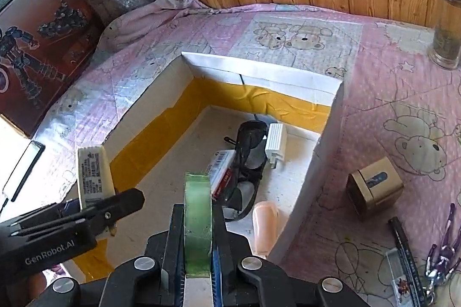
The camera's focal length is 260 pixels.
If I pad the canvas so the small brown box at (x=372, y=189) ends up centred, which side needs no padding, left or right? Left
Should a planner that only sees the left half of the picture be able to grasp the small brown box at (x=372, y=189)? No
